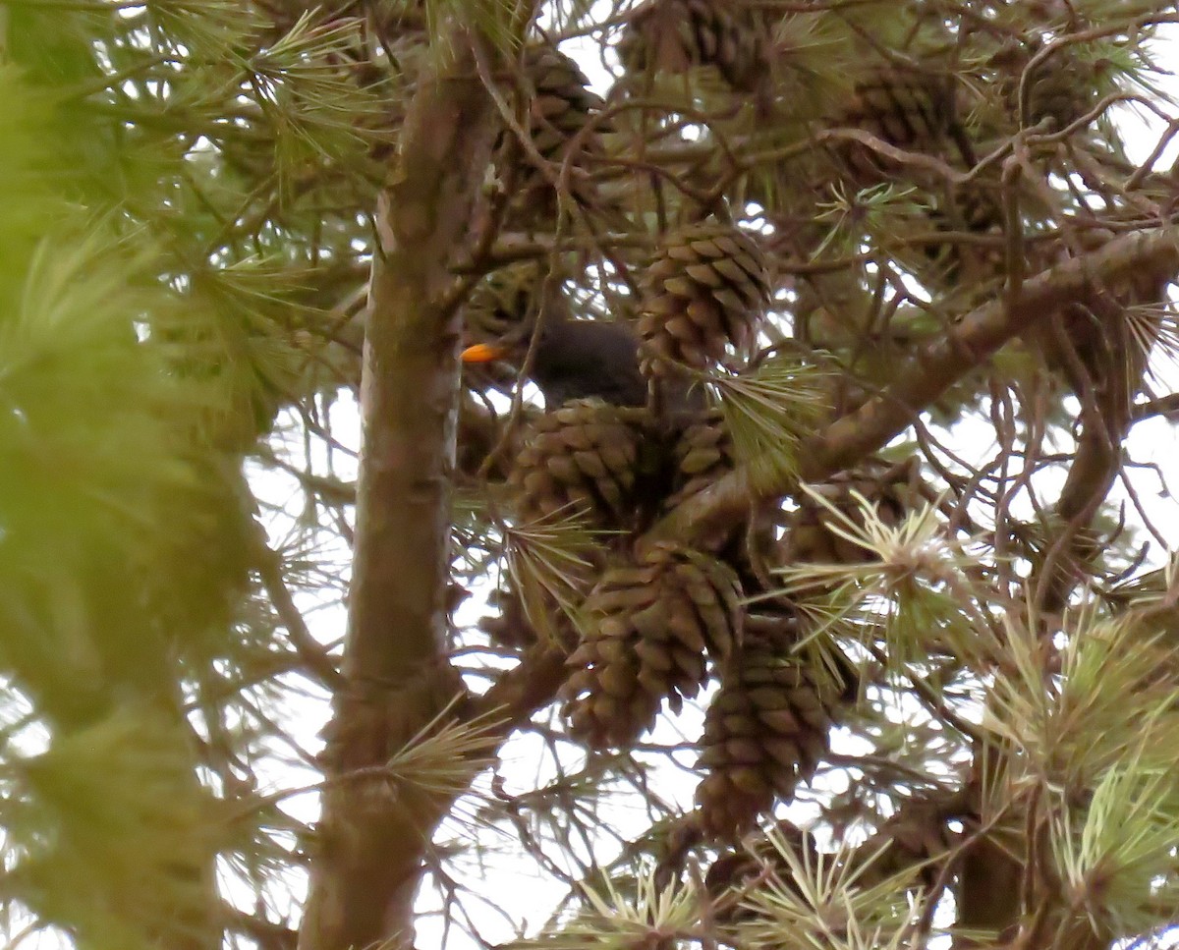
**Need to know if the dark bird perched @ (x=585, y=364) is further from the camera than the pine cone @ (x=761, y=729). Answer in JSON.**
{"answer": true}

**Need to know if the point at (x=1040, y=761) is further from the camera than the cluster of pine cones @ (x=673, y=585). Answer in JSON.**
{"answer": false}

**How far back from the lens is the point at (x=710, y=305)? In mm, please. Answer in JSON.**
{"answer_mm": 827}

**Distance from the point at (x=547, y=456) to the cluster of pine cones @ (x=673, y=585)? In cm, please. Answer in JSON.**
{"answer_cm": 10.5}

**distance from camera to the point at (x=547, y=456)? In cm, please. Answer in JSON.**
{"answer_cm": 92.0}

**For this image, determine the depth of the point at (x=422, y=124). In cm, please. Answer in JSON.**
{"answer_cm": 93.9}

